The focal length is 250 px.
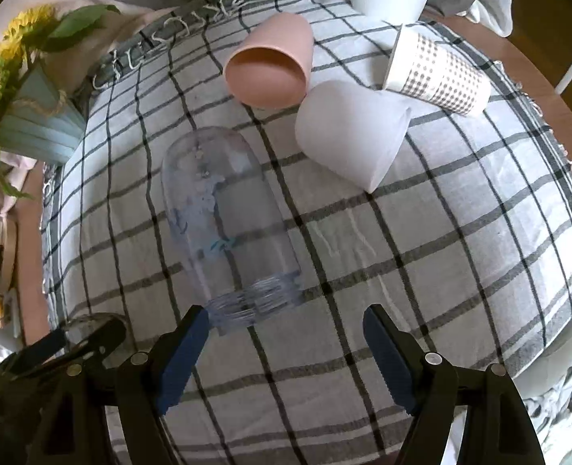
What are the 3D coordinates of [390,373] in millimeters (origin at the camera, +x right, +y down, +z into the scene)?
(38, 51, 75)

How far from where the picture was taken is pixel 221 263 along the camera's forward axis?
115 mm

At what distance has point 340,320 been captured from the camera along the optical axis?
0.514 ft

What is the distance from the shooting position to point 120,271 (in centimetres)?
19.8

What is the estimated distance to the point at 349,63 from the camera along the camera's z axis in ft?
0.705

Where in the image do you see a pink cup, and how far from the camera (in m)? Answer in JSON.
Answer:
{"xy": [269, 69], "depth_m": 0.193}

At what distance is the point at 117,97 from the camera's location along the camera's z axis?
284mm

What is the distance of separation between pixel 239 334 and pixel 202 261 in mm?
77

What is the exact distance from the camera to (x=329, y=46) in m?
0.227

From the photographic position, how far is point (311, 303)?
0.535ft

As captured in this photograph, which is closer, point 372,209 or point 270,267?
point 270,267

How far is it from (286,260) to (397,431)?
0.154 m

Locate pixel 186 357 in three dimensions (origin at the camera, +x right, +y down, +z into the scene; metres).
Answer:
(-0.038, 0.047, 0.080)

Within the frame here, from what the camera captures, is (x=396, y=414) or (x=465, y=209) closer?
(x=396, y=414)

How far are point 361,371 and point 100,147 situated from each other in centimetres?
38.5

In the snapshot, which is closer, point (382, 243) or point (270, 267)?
point (270, 267)

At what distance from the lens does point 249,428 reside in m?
0.145

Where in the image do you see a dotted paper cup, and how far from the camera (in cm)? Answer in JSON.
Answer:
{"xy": [439, 73], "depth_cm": 14.2}

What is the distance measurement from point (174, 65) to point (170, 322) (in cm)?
33.0
